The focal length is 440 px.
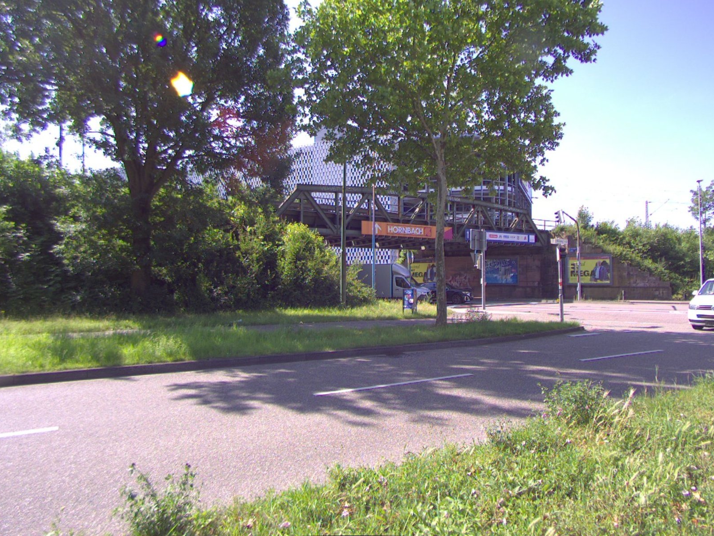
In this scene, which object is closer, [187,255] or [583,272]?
[187,255]

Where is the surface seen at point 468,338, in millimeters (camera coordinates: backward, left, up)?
(-11787, -3000, -1822)

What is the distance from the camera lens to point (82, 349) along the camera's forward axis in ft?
26.6

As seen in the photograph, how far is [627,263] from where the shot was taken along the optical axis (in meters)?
40.8

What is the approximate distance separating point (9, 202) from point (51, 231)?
133 inches

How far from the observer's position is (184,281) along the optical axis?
66.9 ft

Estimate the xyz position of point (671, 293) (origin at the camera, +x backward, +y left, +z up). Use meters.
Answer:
(-39.02, -27.90, -2.20)

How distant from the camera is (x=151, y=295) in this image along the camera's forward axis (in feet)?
62.4

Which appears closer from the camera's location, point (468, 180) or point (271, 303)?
point (468, 180)

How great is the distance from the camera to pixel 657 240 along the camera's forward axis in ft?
138

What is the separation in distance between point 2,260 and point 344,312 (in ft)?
46.2

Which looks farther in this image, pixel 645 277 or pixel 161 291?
pixel 645 277

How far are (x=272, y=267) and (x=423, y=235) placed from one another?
18172 millimetres

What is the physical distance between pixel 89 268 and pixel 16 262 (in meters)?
3.62

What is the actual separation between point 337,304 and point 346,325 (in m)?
7.78

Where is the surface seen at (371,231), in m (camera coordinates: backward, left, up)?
(-34.61, -1.18, 2.78)

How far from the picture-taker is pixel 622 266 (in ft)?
134

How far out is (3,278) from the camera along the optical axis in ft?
57.2

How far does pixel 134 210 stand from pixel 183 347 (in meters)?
12.6

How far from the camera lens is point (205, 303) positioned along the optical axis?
1985cm

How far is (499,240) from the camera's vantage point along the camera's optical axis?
1636 inches

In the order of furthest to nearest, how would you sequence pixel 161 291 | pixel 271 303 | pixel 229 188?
1. pixel 271 303
2. pixel 161 291
3. pixel 229 188

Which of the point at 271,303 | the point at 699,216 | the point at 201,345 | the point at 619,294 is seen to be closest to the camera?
the point at 201,345
